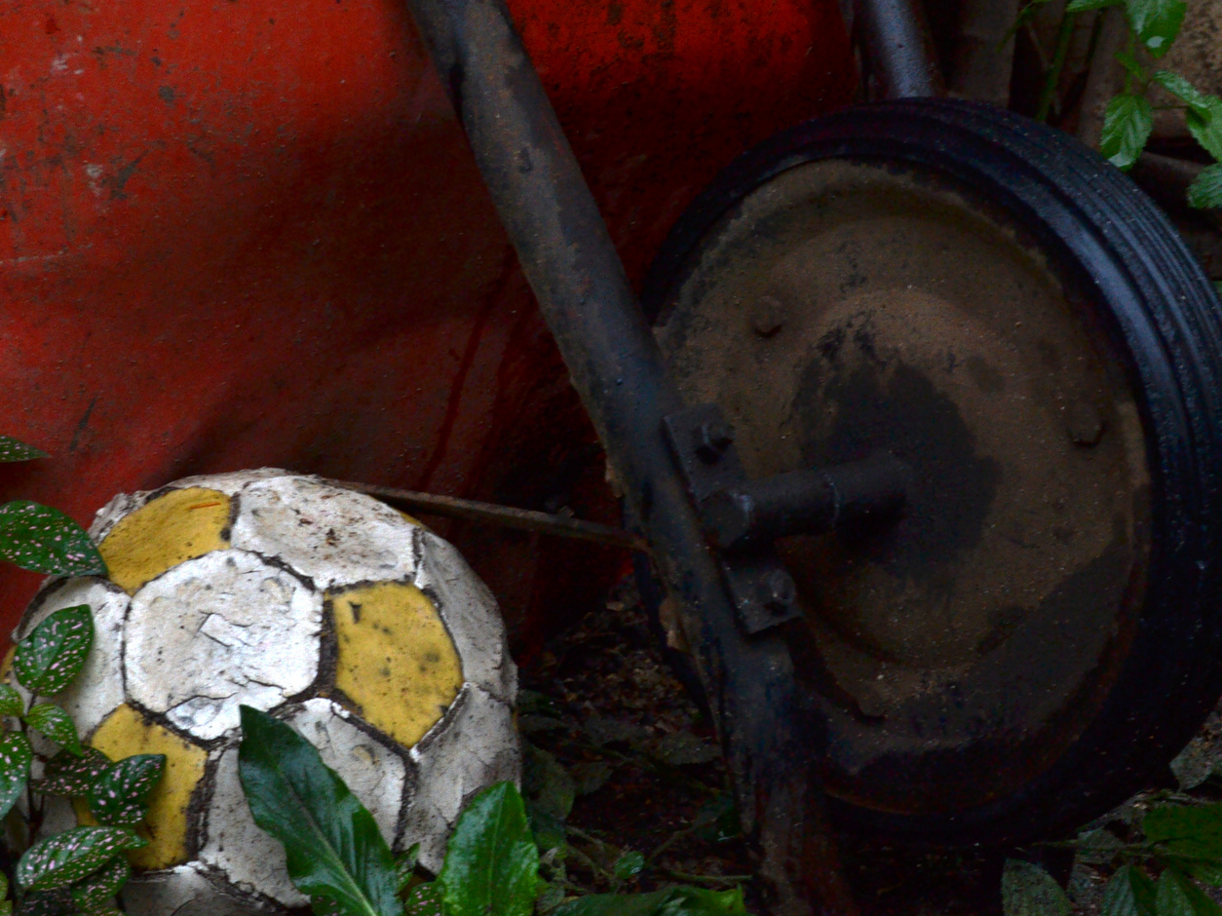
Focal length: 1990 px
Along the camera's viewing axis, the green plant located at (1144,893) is 92.4 cm out.
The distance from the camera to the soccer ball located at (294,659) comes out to 86.0 cm.
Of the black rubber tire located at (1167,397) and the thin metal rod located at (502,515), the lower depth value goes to the black rubber tire.
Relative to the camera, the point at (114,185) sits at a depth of 90.3 cm.
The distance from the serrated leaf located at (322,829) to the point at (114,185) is 30.9 cm.
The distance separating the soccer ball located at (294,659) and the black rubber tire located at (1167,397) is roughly 39.2 cm.
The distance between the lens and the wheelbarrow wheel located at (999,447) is 92.8 cm.
